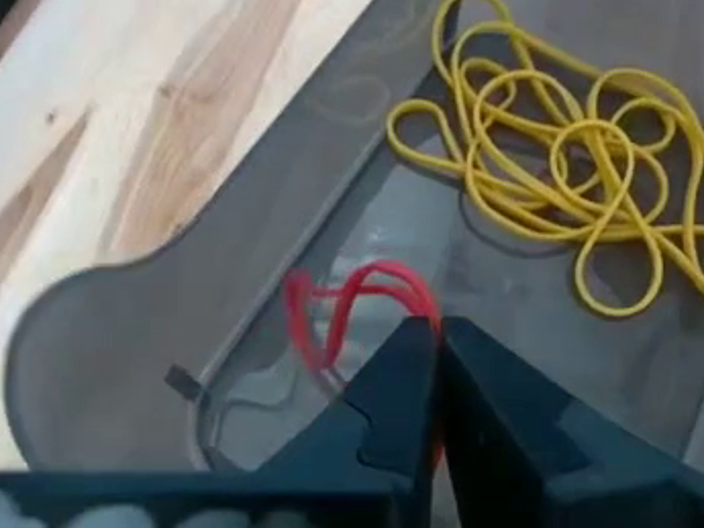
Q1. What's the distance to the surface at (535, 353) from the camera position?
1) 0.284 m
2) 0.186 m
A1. 2

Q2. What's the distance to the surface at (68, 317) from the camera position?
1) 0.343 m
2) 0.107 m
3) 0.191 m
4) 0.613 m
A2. 3

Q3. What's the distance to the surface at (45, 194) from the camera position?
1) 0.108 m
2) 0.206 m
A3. 2

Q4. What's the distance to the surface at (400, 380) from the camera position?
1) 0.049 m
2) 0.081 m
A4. 2

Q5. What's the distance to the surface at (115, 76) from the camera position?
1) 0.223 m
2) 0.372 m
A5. 1

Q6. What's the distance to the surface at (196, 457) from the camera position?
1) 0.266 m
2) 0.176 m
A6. 2

